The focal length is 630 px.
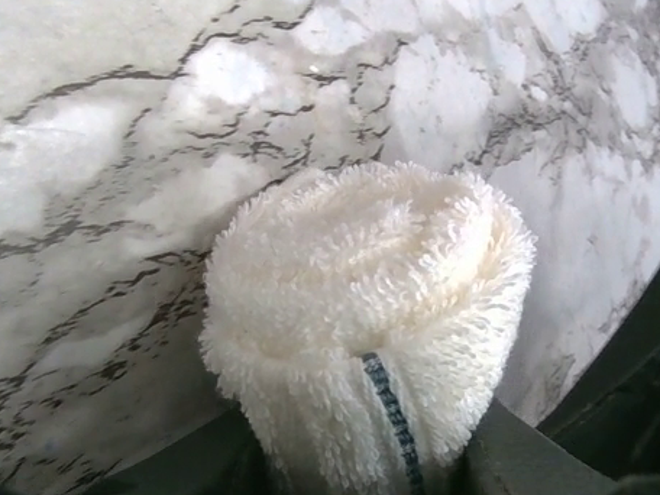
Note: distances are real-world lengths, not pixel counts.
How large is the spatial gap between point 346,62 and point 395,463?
11.7 cm

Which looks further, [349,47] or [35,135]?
[349,47]

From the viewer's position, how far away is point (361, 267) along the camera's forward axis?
0.098 metres

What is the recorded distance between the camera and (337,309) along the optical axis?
94 mm

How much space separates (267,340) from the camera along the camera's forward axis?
98 mm

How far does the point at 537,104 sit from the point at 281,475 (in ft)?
0.742

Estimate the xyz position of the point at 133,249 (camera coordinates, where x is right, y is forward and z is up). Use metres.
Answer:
(-0.037, 0.124, -0.001)

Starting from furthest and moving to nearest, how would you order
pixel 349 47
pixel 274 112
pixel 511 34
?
1. pixel 511 34
2. pixel 349 47
3. pixel 274 112

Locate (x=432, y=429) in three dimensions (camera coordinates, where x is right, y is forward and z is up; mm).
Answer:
(16, 92, -28)

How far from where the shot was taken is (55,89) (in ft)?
0.379

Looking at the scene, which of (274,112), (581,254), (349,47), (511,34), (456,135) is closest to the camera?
(274,112)

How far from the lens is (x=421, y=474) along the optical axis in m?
0.094

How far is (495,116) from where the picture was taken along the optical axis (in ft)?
0.795

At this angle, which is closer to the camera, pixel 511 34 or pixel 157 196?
pixel 157 196

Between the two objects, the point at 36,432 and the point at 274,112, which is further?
the point at 274,112

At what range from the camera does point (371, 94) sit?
183mm

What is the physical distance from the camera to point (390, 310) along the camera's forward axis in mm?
93

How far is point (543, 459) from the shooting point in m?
0.080

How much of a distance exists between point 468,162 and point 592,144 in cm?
14.2

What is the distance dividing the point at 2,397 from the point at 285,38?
0.331 ft

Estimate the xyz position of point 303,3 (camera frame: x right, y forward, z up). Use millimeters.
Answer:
(-6, 163, 61)

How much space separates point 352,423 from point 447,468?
18mm

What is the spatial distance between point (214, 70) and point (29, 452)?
83 mm
